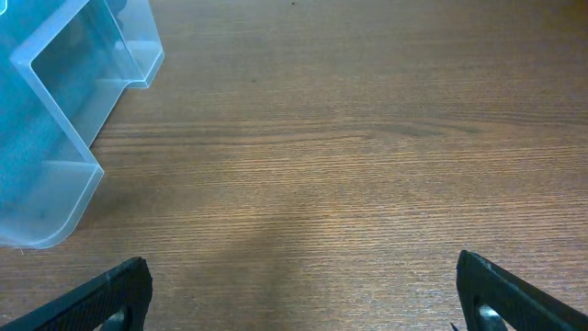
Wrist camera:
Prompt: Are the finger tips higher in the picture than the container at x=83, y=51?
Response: No

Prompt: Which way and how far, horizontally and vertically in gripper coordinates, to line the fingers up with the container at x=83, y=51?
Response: Left 7.0 inches / up 2.1 inches

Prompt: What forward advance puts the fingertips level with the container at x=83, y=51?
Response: Roughly 7.7 inches

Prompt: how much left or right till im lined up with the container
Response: Left 7.0 inches

